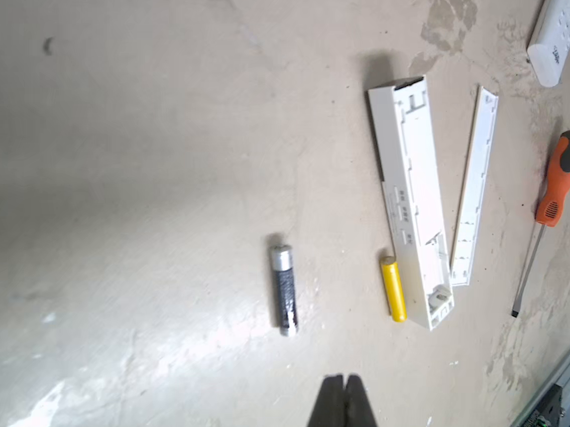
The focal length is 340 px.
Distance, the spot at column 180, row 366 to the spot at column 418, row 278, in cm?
13.7cm

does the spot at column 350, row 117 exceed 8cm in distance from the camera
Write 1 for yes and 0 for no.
1

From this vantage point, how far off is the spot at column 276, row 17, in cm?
15.2cm

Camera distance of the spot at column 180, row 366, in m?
0.155m

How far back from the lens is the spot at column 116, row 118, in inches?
5.1in

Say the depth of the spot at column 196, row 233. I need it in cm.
14.9cm

